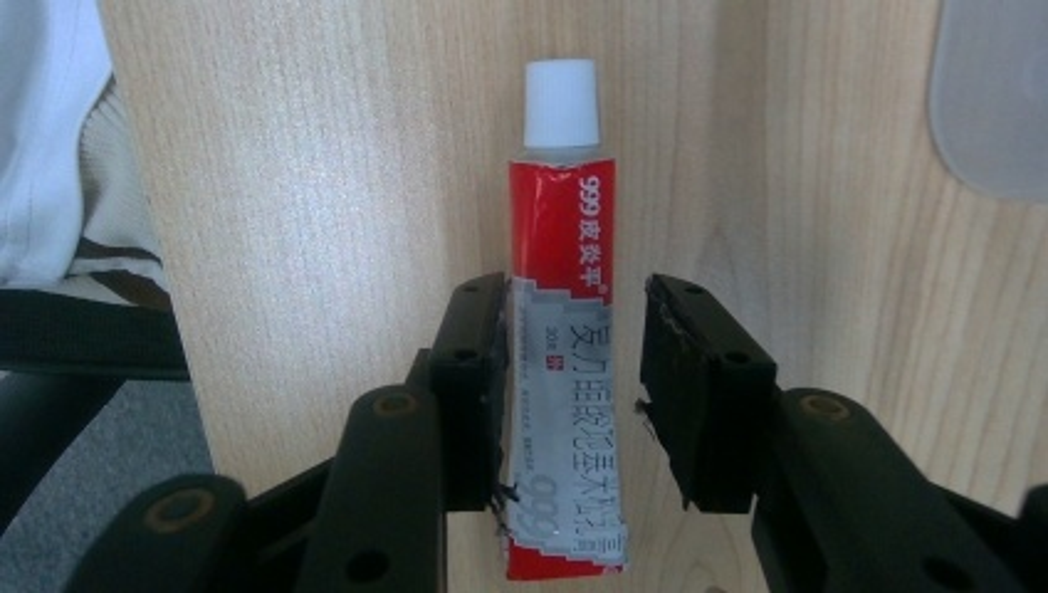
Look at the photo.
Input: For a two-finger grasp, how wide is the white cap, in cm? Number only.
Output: 1.1
